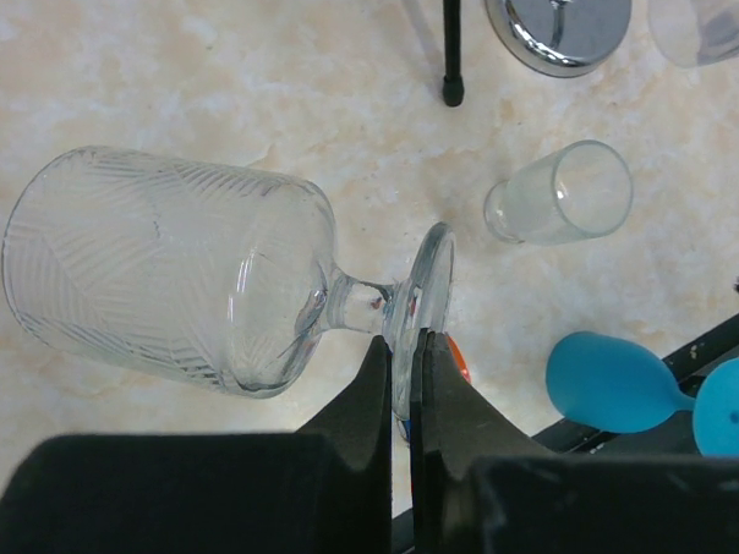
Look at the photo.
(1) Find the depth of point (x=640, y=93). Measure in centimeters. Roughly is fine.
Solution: about 50 centimeters
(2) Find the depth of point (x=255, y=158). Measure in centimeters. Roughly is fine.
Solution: about 41 centimeters
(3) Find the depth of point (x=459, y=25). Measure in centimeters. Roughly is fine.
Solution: about 38 centimeters
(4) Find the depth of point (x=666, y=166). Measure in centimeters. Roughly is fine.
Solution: about 50 centimeters
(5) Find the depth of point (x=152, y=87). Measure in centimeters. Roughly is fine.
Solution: about 40 centimeters
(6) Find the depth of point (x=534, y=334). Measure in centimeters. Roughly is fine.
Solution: about 46 centimeters
